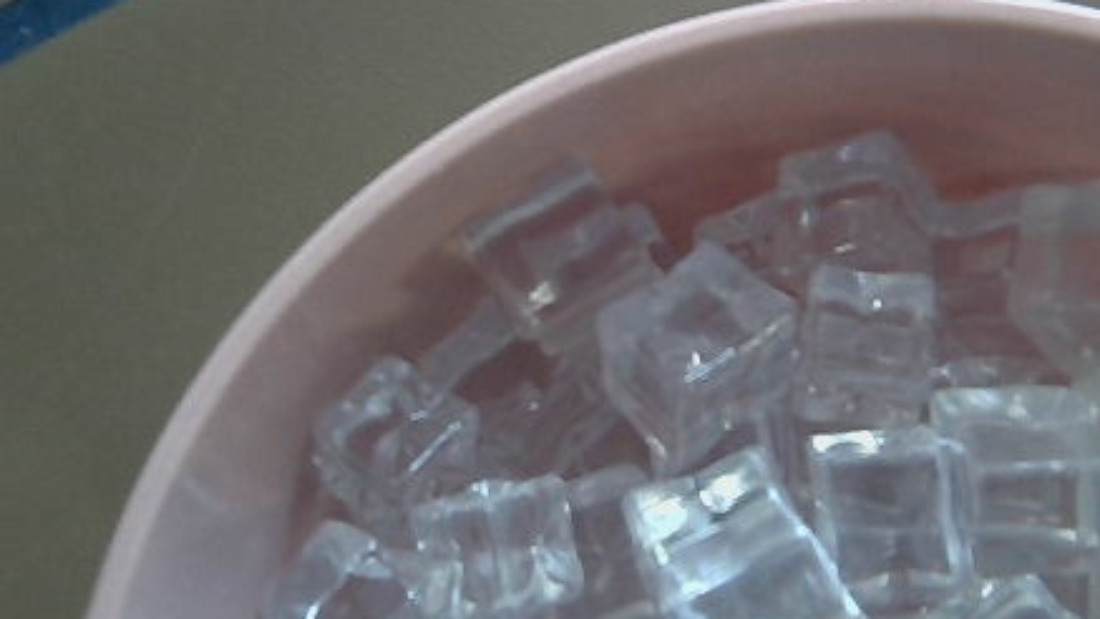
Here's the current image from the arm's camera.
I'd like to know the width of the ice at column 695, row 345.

About 1.2 inches

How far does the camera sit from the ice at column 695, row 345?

About 7.0 inches

